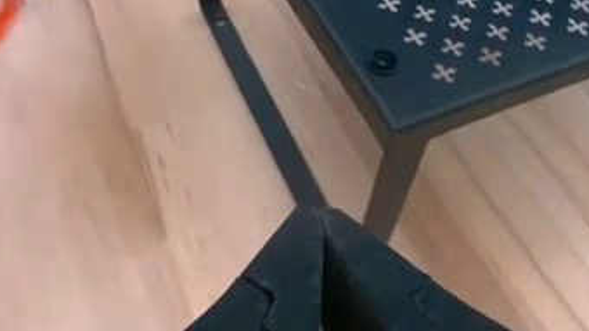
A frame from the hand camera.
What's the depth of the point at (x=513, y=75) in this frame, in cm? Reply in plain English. The camera is separated from the point at (x=513, y=75) by 16.1 cm.
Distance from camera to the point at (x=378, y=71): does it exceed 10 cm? yep
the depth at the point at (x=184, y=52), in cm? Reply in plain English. The range from the camera to the point at (x=184, y=52) is 34.6 cm.
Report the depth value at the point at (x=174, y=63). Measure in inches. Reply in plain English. The depth of the point at (x=174, y=63) is 13.5 in.
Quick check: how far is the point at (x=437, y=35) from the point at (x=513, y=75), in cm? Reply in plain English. The real-world distance between the point at (x=437, y=35) and the point at (x=513, y=75) is approximately 2.5 cm.
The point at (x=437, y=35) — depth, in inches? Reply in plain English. Seen from the camera, the point at (x=437, y=35) lies at a depth of 6.7 in.
